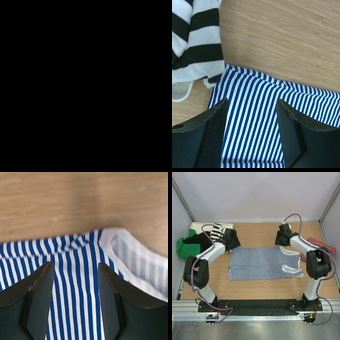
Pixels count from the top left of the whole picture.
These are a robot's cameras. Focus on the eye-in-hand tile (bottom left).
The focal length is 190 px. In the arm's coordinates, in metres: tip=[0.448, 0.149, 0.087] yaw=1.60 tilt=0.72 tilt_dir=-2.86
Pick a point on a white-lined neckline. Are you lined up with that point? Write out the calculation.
White-lined neckline: at (150, 267)
Where the gripper would land, going straight down: (88, 248)
Error right in the picture ~ 0.069 m
Error up in the picture ~ -0.018 m
Picture right, in the arm's axes = (cos(yaw), sin(yaw)) = (cos(1.60), sin(1.60)) = (-0.029, 1.000)
Picture up, in the arm's axes = (-sin(yaw), cos(yaw)) = (-1.000, -0.029)
Move = error right * picture right + error up * picture up = 0.069 * (-0.029, 1.000) + (-0.018) * (-1.000, -0.029) = (0.016, 0.070) m
New position = tip + move = (0.448, 0.149) + (0.016, 0.070) = (0.464, 0.219) m
Distance to move = sqrt(0.016**2 + 0.070**2) = 0.072 m
Lined up (within 0.02 m)? 0.072 >= 0.02, so no
